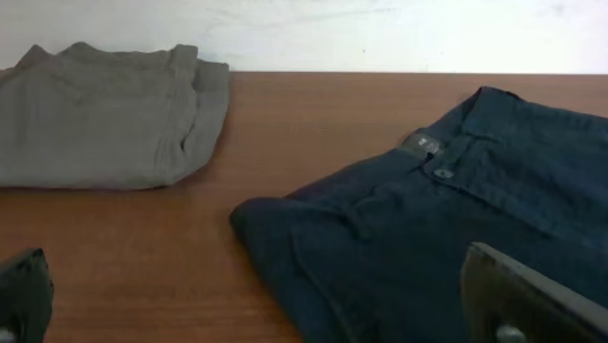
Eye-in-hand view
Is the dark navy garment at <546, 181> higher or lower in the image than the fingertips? Higher
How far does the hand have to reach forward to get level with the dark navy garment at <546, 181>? Roughly 9.8 inches
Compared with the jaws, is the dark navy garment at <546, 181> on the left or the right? Right
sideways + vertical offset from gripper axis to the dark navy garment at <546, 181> 10.3 inches right and 5.9 inches down
